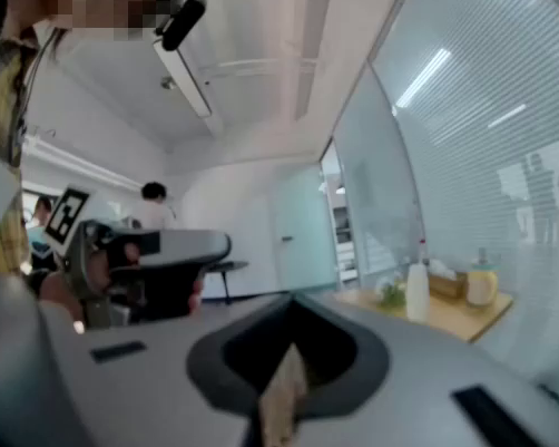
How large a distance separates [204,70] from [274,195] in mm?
2334

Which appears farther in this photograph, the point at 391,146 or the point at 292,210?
the point at 292,210

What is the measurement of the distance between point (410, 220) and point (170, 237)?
4.083 ft

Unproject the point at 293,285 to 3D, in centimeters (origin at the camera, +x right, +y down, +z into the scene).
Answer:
(23.2, 107.3, 279.4)

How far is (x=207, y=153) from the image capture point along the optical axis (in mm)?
3180

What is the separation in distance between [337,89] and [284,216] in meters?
2.09

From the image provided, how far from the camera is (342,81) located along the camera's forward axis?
1436 mm

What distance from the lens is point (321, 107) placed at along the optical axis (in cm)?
228.7

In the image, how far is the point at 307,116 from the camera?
10.648 ft

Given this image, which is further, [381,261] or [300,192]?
[300,192]

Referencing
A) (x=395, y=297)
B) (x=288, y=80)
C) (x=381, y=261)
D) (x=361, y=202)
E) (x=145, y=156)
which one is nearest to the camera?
(x=395, y=297)

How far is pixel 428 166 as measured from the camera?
0.71m

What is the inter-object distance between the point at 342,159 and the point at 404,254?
141.1 cm

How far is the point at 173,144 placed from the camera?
128.12 inches

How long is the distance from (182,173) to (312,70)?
3.08 m

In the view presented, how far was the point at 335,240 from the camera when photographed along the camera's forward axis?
2.84m

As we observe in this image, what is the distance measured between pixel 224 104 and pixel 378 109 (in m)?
2.75

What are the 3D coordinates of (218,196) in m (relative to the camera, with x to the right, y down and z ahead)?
(-1.136, -0.492, 3.032)

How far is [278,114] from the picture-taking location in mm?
3137

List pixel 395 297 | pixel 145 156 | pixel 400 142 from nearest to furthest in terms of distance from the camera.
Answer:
pixel 395 297
pixel 400 142
pixel 145 156

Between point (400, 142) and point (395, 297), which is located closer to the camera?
point (395, 297)

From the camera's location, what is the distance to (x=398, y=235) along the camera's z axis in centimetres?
107.6

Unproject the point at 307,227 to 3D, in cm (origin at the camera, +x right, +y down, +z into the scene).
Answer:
(50.0, 8.0, 292.8)
